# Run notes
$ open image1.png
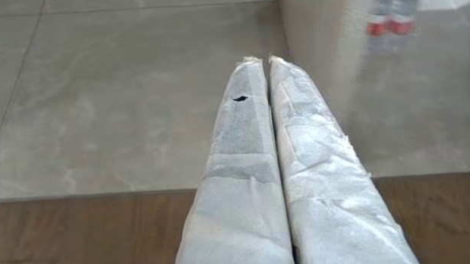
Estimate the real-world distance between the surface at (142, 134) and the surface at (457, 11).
It's about 36.6 inches.
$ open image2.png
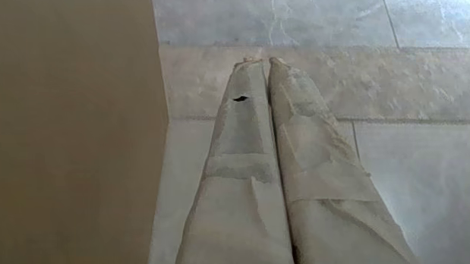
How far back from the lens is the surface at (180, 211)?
I'd estimate 37.4 inches.
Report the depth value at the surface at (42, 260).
The depth is 16.4 inches.
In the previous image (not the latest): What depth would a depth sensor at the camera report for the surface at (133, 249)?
35.6 inches, roughly.
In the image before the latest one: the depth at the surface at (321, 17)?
33.4 inches from the camera.
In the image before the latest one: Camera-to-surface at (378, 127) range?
42.9 inches, roughly.
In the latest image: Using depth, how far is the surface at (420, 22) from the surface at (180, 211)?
About 32.8 inches, straight-line.
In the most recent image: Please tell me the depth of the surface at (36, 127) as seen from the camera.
About 15.7 inches.
